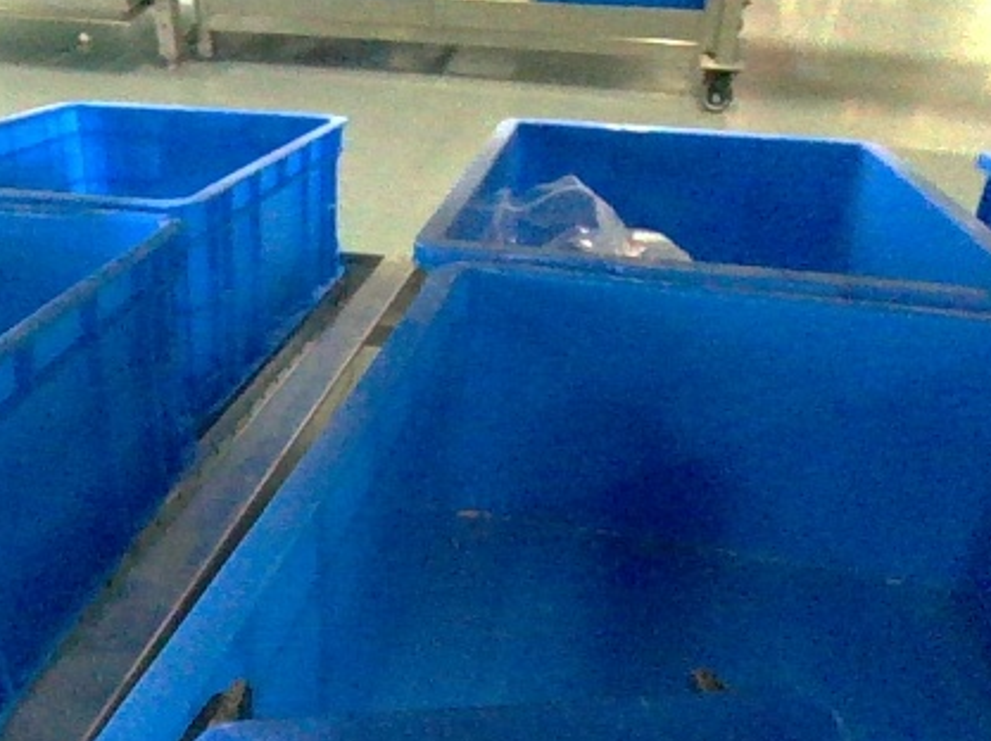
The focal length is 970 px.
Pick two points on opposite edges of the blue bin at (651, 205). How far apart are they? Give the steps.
True size ≈ 34.7 cm
Opposite edges: (455, 189), (990, 234)
Size in the image = sqrt((990 - 455)^2 + (234 - 189)^2) = 537 px
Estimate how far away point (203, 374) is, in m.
0.696
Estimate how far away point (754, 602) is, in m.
0.526
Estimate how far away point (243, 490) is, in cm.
60.1
